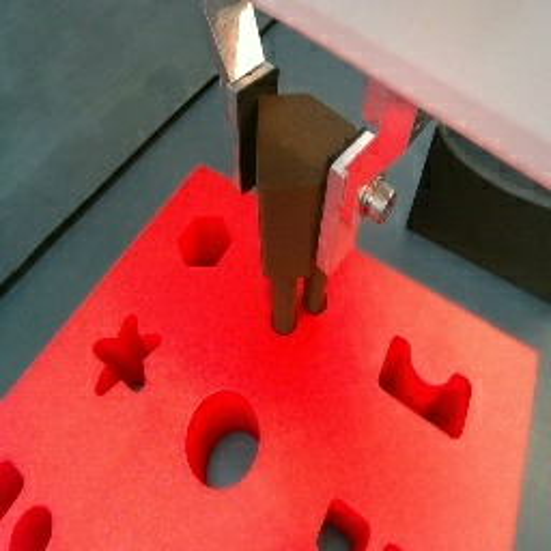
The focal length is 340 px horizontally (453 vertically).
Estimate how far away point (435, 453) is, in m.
0.151
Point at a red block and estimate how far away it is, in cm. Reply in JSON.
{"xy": [394, 416], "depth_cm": 15.9}
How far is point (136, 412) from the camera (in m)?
0.166
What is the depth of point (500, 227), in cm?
23.0
